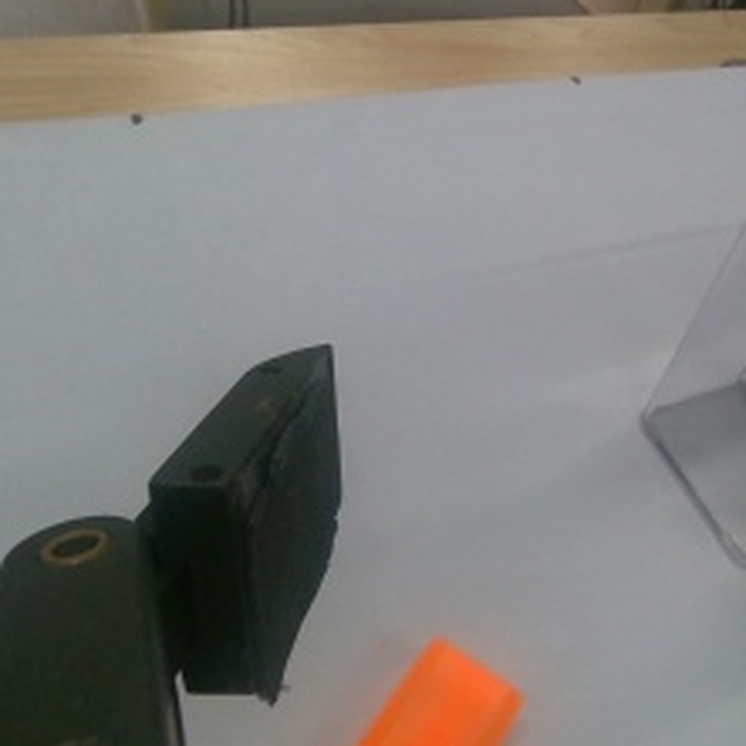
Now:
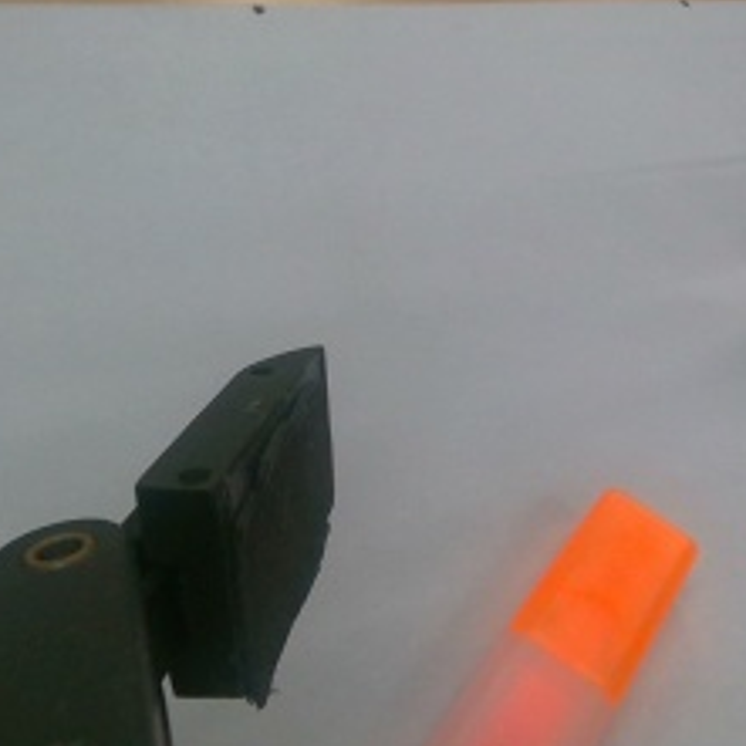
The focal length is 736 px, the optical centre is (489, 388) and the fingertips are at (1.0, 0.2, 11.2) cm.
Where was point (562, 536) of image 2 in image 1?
[393, 684]
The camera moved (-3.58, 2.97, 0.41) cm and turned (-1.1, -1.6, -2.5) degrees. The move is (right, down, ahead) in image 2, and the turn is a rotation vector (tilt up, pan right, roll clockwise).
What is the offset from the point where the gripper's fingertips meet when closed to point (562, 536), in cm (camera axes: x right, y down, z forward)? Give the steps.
Match in image 1: (393, 684)
Lens distortion: small
Without the rotation = (393, 684) rotated by (1.1, 1.6, 2.5) degrees = (402, 663)
Disparity in x = 402 - 562 = -160 px
Pixels from centre = 402 - 489 = -87 px
Depth = (focal length * move right - pixels from centre * move ahead) / disparity = (736 * (-3.58) - (-87) * 0.41) / (-160) = (-2634.88 - (-35.67)) / (-160) = -2599.21 / (-160) = 16.2 cm
Right of the camera = (x - centre x) * depth / focal length = (562 - 489) * 16.2 / 736 = 1.6 cm
Down from the camera = (y - centre y) * depth / focal length = (536 - 388) * 16.2 / 736 = 3.3 cm
Offset = (right, down, depth) - fingertips = (1.6, 3.3, 16.2) - (1.0, 0.2, 11.2) = (0.6, 3.1, 5.0) cm
Between the fingers? no
